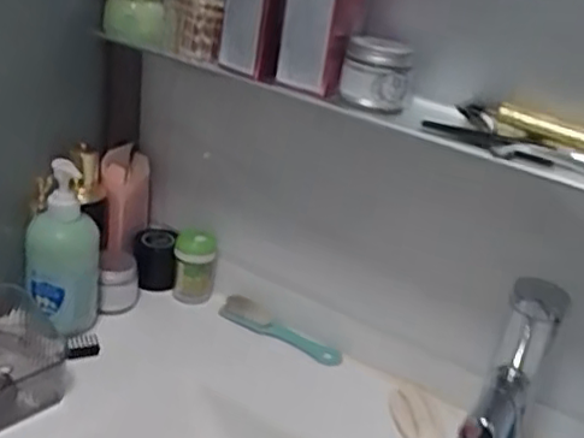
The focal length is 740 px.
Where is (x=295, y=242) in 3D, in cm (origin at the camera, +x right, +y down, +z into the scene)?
(0.4, 2.5, 79.9)

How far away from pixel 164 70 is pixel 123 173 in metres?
0.140

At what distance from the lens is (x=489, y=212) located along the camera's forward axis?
0.596 metres

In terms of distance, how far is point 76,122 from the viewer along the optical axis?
826 millimetres

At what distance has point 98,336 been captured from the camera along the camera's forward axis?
0.807 m

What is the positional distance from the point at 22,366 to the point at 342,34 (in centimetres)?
45.1

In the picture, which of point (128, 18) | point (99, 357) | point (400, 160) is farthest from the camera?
point (99, 357)

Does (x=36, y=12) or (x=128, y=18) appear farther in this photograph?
(x=36, y=12)

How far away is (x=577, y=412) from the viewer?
68.4 cm

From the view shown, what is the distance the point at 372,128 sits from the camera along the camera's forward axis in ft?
1.885

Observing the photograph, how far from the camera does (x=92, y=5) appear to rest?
31.19 inches

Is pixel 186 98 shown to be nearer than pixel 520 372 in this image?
No

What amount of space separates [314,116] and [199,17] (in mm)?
144

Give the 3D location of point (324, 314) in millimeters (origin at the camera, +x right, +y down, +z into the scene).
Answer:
(37, 110, 844)

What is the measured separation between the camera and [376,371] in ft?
2.638

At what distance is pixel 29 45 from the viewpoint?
2.651 ft

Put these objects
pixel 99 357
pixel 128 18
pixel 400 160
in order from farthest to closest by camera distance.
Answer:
1. pixel 99 357
2. pixel 128 18
3. pixel 400 160

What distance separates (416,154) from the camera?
1.885ft

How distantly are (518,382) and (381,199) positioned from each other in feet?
0.650

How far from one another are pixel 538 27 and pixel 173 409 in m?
0.511

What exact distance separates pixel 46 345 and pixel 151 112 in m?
0.278

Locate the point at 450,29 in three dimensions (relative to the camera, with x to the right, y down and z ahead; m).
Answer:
(0.179, -0.214, 0.821)

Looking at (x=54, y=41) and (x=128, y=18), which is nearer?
(x=128, y=18)
